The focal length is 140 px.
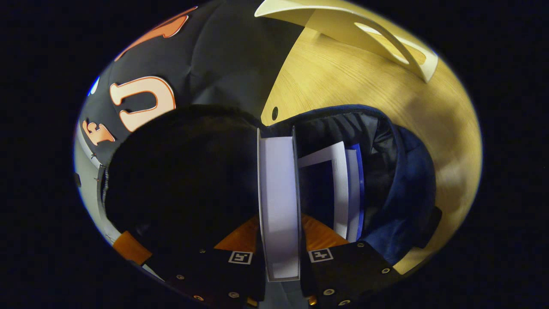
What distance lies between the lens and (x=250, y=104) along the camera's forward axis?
52.4 centimetres

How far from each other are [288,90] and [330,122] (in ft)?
0.830

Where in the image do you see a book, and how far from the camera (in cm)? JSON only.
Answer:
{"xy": [278, 201], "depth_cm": 10.2}

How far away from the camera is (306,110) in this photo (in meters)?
0.299

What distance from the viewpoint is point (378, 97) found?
0.131 meters

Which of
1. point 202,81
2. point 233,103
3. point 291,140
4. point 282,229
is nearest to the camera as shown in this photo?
point 282,229

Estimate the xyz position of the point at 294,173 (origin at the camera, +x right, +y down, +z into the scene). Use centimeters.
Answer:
(1.6, 1.4, 10.9)

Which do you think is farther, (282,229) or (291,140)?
(291,140)

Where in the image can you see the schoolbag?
(407, 180)

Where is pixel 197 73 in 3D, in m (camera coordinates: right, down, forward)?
(-0.252, -0.311, 0.313)

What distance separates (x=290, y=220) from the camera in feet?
0.321

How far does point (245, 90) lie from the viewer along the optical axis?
452 mm

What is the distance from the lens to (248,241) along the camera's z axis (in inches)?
3.05

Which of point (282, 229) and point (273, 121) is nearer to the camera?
point (282, 229)

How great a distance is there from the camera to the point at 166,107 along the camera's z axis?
36.0cm

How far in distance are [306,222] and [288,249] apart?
0.031 meters

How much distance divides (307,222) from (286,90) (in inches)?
16.08

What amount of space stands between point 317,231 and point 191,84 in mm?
528

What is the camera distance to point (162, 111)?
0.366m
